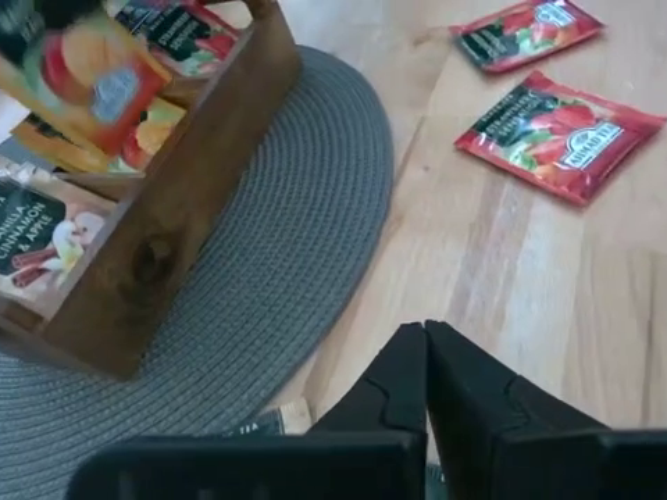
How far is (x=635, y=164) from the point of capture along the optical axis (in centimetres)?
18.8

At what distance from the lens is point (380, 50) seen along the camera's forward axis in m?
0.313

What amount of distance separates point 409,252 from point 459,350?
118 millimetres

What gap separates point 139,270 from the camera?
21.7 cm

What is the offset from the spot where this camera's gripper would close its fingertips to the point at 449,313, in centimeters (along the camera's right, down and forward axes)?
(2.5, 0.5, 6.7)

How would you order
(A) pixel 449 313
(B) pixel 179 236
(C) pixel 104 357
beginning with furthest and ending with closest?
(B) pixel 179 236, (C) pixel 104 357, (A) pixel 449 313

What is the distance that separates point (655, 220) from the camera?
0.168 metres

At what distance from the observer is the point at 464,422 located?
69 mm

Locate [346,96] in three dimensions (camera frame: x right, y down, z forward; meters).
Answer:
(0.009, -0.098, 0.289)

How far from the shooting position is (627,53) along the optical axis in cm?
23.1

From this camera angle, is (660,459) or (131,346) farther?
(131,346)

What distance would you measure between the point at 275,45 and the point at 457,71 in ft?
0.392

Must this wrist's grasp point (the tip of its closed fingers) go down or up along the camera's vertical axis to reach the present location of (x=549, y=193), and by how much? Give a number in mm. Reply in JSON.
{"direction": "up", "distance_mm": 46}

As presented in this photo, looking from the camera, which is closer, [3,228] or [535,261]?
[535,261]

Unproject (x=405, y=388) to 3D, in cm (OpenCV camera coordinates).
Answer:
(1.1, 2.2, 6.9)

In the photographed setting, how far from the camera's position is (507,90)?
0.803 feet

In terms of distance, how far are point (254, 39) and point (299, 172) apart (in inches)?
3.64

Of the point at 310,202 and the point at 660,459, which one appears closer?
the point at 660,459

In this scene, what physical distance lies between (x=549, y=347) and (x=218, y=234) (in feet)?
0.567

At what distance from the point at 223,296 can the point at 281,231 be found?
4.3 centimetres

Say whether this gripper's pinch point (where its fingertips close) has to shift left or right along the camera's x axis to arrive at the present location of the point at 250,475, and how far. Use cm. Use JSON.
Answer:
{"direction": "left", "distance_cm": 2.7}

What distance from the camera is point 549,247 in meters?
0.178

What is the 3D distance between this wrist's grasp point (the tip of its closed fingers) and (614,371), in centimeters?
8.3

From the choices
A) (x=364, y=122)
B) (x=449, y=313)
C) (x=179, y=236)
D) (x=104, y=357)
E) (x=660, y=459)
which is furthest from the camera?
(x=364, y=122)

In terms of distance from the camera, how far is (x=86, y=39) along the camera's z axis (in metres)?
0.240

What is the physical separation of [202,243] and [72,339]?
7.8 cm

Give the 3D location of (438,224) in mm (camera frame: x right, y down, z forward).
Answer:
(49, -12, 204)
